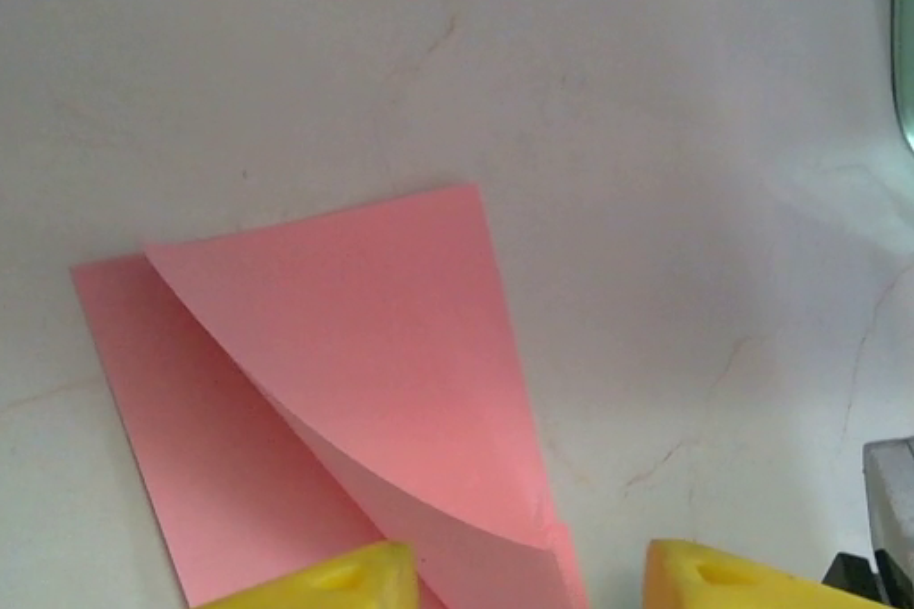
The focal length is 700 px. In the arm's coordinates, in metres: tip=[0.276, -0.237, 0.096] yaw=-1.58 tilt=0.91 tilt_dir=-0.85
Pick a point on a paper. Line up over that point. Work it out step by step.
Paper: at (345, 342)
Going straight down, the gripper lands at: (274, 507)
Error right in the image ≈ 0.017 m
Error up in the image ≈ 0.036 m
Image right, in the arm's axes = (cos(yaw), sin(yaw)) = (cos(-1.58), sin(-1.58)) = (-0.009, -1.000)
Image up, in the arm's axes = (-sin(yaw), cos(yaw)) = (1.000, -0.009)
Move = error right · image right + error up · image up = 0.017 · (-0.009, -1.000) + 0.036 · (1.000, -0.009) = (0.036, -0.017) m
Goal = tip + move = (0.276, -0.237) + (0.036, -0.017) = (0.312, -0.254) m
Distance to move = √(0.036² + (-0.017)²) = 0.040 m
Lined up already (within 0.02 m)? 0.040 ≥ 0.02, so no
